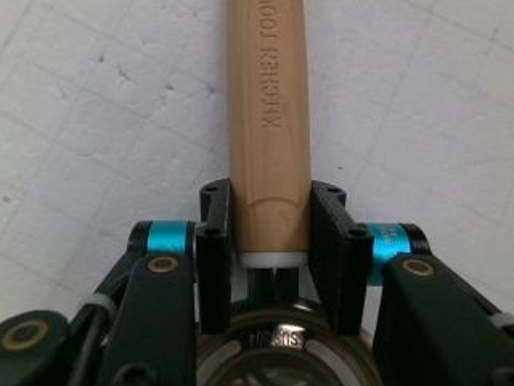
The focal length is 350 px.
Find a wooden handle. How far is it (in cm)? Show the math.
Location: (265, 28)
Edge pixels: (230, 127), (307, 125)
Span in pixels = sqrt((307 - 230)^2 + (127 - 125)^2) = 77 px
Physical span ≈ 2.0 cm
Distance from the camera = focal length * physical span / span in pixels = 350 * 2.0 / 77 = 9.1 cm
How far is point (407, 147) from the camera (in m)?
0.12
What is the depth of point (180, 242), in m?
0.07
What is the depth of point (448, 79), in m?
0.12
